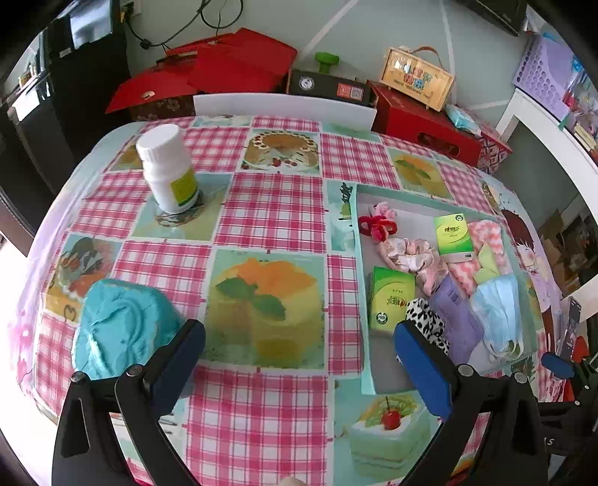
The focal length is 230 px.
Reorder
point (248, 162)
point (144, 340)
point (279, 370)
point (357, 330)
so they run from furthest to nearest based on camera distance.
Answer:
1. point (248, 162)
2. point (357, 330)
3. point (279, 370)
4. point (144, 340)

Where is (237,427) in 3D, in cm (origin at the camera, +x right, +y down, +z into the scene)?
(-5.1, 14.3, 15.0)

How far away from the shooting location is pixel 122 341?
0.10 meters

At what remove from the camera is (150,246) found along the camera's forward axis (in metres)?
0.23

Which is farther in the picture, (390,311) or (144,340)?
(390,311)

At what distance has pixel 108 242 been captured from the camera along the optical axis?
0.714ft

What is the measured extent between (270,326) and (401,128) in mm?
528

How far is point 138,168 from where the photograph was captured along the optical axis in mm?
283

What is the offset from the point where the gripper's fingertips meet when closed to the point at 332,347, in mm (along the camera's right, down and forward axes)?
(31, 47, 65)

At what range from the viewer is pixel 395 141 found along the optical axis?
39.2 centimetres

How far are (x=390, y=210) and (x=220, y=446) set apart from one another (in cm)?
29.1

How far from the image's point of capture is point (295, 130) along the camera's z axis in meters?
0.36

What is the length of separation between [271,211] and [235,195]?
0.05 metres

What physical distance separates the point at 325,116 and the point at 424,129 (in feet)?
0.86

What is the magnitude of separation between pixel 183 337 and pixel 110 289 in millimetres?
82

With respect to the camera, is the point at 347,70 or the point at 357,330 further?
the point at 347,70

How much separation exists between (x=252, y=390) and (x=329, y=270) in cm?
13.8

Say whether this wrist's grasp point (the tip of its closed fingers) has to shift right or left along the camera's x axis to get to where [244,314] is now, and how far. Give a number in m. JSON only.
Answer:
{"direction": "left", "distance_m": 0.049}

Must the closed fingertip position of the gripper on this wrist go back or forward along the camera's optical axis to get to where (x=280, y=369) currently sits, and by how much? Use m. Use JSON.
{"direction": "forward", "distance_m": 0.051}

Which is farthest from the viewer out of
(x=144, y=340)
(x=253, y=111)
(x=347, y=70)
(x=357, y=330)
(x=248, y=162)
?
(x=347, y=70)

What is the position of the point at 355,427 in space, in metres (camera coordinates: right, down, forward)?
(0.051, 0.150, 0.157)

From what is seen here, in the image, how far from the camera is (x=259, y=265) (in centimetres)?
22.8

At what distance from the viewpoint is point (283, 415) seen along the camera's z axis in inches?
6.32

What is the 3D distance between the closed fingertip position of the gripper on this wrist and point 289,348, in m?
0.08

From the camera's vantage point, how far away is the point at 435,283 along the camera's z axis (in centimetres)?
20.5

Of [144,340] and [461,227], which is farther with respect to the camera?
[461,227]

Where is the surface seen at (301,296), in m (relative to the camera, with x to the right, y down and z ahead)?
(0.003, 0.037, 0.217)
